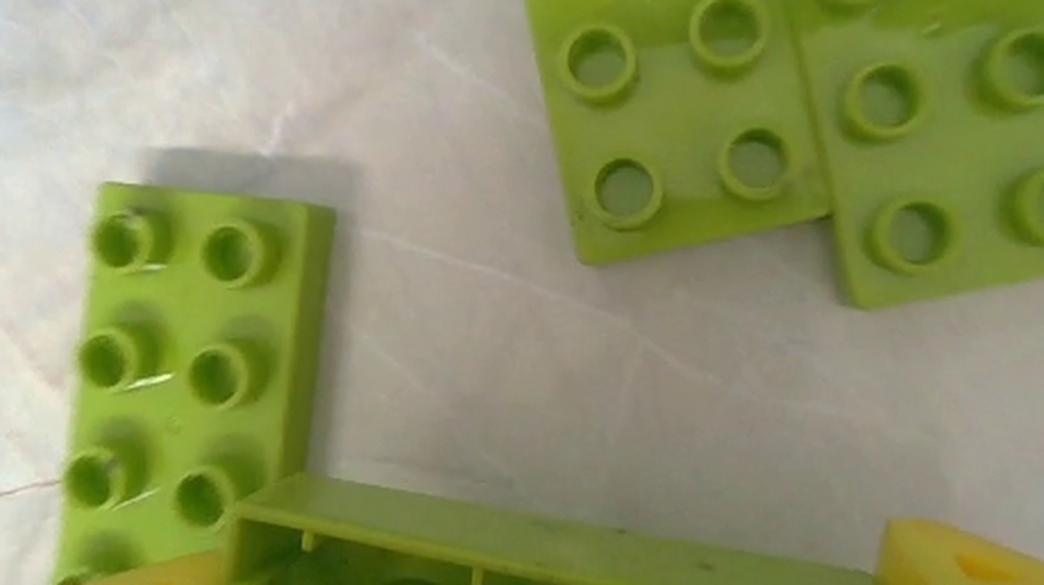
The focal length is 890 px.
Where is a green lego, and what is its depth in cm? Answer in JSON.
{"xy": [209, 282], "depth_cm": 12.0}
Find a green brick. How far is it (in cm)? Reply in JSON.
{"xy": [965, 155], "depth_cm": 10.5}
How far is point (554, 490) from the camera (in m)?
0.121
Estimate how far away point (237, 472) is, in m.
0.119
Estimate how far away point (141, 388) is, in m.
0.122
